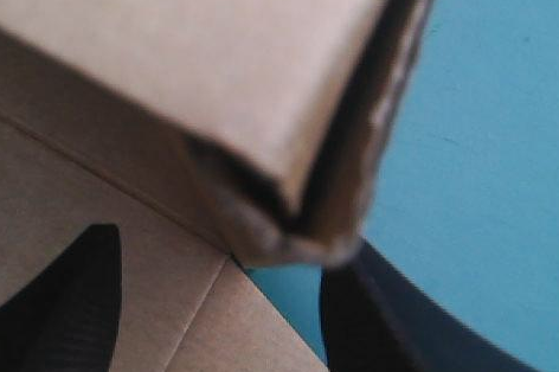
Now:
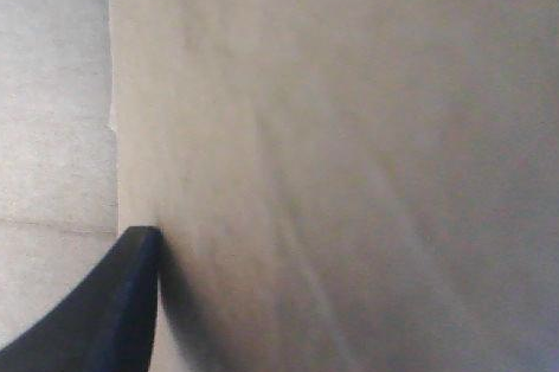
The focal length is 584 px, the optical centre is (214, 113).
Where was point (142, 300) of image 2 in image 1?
on the gripper
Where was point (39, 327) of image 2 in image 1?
on the gripper
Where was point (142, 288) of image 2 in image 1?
on the gripper
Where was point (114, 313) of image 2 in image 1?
on the gripper
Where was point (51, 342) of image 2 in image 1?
on the gripper
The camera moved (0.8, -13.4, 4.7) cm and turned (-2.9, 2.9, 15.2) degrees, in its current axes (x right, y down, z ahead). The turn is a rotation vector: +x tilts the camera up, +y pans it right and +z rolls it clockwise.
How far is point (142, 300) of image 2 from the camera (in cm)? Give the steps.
Same point in image 1: it moves with the camera, so can't triangulate
Estimated depth ≈ 9.9 cm
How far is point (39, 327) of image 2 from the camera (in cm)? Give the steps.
Same point in image 1: it moves with the camera, so can't triangulate
Estimated depth ≈ 8.1 cm
